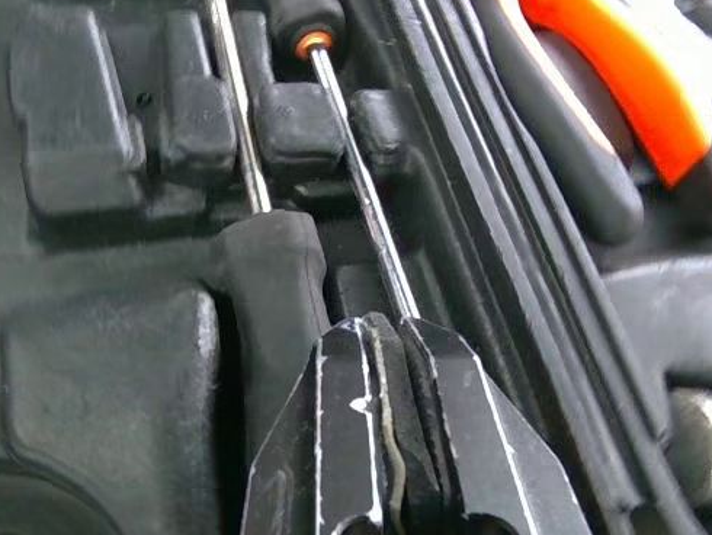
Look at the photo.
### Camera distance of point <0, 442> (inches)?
3.4 in from the camera.

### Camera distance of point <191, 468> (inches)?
3.3 in from the camera.

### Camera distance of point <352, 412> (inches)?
2.6 in from the camera.

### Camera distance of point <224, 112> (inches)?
4.5 in from the camera.

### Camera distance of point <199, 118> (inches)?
4.5 in from the camera.

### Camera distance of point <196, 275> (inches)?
4.3 in from the camera.

